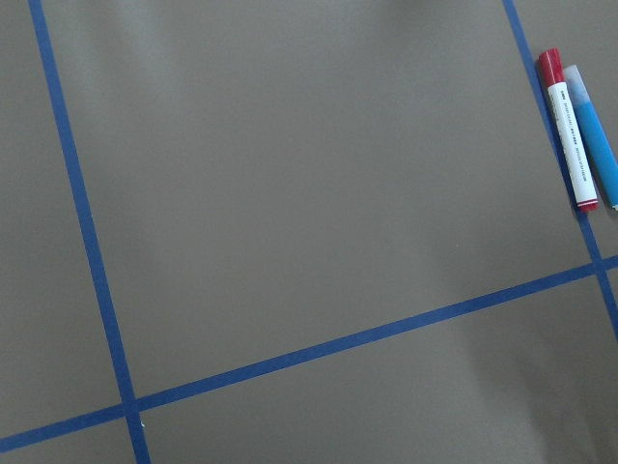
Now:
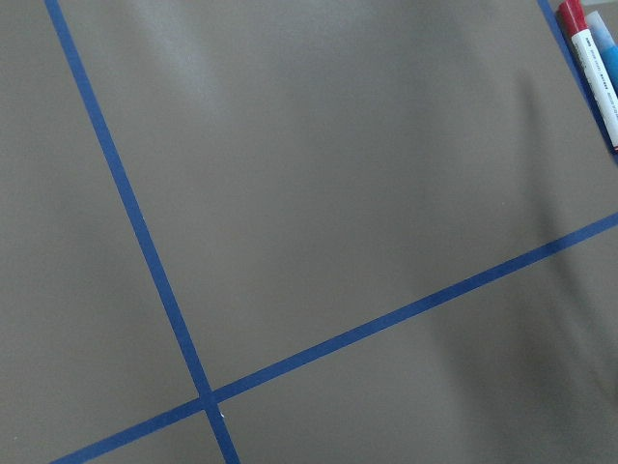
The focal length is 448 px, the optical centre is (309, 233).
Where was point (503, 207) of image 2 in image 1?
[457, 249]
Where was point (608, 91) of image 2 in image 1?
[577, 146]
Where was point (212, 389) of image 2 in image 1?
[137, 396]
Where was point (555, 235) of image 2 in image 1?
[507, 284]
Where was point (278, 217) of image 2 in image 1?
[228, 230]
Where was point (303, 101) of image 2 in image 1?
[270, 118]
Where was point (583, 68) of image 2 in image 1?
[556, 120]
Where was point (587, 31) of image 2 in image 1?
[563, 84]
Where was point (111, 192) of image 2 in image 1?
[63, 185]
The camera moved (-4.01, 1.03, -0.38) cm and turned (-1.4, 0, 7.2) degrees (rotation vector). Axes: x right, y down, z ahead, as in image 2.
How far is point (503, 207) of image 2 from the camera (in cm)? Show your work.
In image 1: (457, 249)
Lens distortion: small
Corrected for the turn = (457, 249) rotated by (1.4, 0, -7.2) degrees = (457, 219)
Disparity in x = 457 − 503 = -46 px
Pixels from centre = 457 − 309 = 148 px
Depth = (focal length × move right − pixels from centre × move ahead) / disparity = (448 × (-4.01) − 148 × (-0.38)) / (-46) = (-1796.48 − (-56.24)) / (-46) = -1740.24 / (-46) = 37.8 cm
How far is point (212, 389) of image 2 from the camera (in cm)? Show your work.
In image 1: (137, 396)
Lens distortion: small
Corrected for the turn = (137, 396) rotated by (1.4, 0, -7.2) degrees = (159, 404)
Disparity in x = 159 − 212 = -53 px
Pixels from centre = 159 − 309 = -150 px
Depth = (focal length × move right − pixels from centre × move ahead) / disparity = (448 × (-4.01) − (-150) × (-0.38)) / (-53) = (-1796.48 − 57) / (-53) = -1853.48 / (-53) = 35.0 cm
